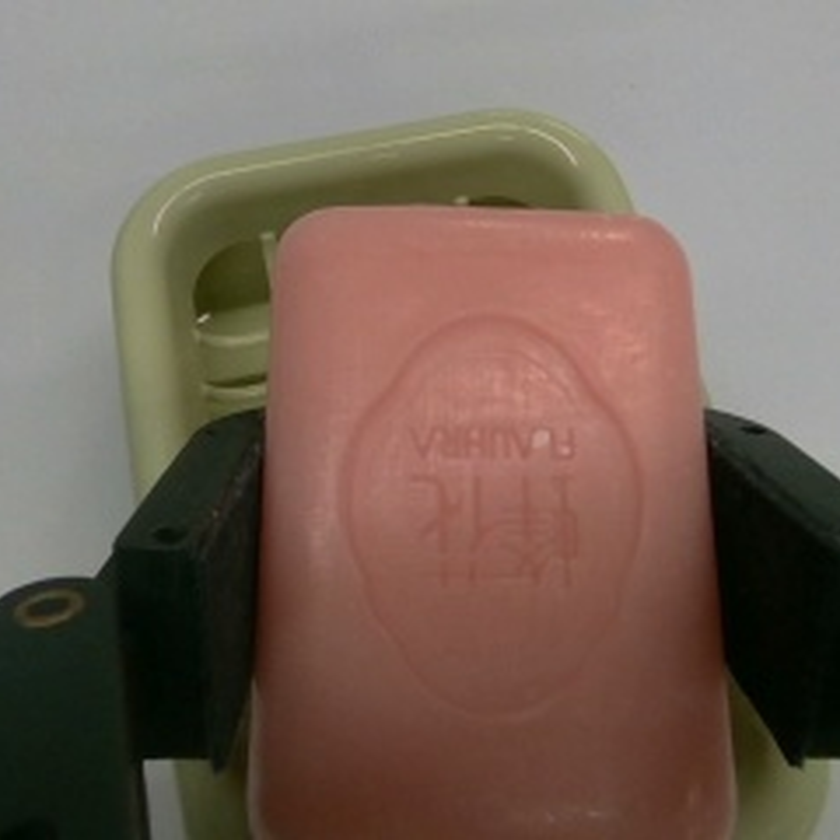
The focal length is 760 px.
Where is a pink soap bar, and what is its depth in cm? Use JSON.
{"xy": [491, 691], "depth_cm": 7.2}
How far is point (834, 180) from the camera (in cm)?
16.5
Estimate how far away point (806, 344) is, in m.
0.15
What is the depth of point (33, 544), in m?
0.14
